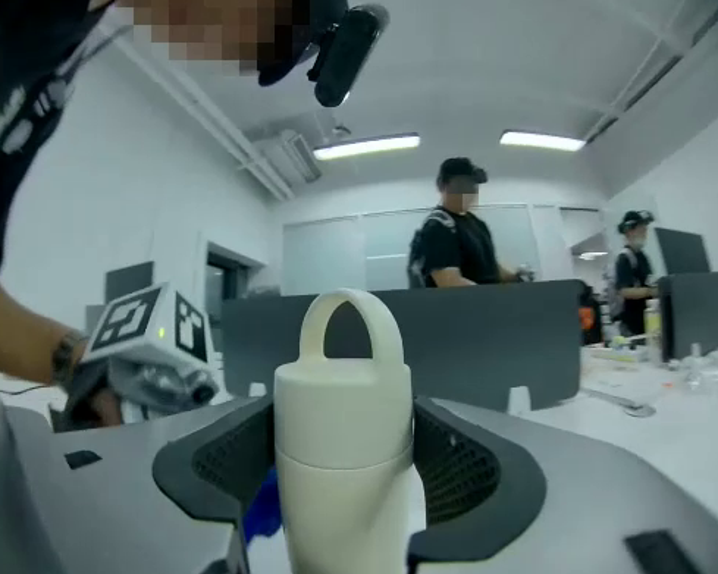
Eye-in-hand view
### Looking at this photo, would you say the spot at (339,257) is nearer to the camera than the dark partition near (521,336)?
No.

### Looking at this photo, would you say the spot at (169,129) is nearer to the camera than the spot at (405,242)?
Yes.

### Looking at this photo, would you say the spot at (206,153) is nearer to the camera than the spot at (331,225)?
Yes.

